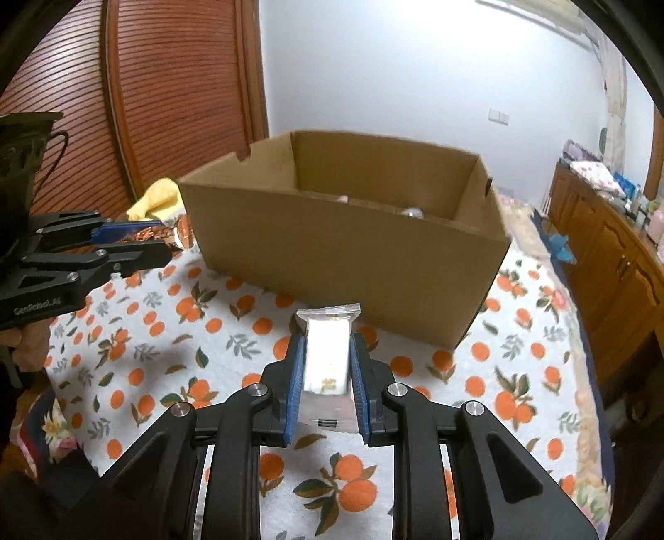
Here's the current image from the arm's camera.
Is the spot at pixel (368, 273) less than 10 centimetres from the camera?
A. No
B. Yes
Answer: A
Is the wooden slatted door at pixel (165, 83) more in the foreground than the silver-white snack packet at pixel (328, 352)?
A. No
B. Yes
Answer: A
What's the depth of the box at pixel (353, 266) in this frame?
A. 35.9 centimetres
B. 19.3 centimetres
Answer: B
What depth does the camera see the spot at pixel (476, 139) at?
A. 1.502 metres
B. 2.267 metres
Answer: A
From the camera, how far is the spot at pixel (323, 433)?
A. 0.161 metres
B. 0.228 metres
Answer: A
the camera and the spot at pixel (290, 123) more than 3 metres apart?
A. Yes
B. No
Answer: B
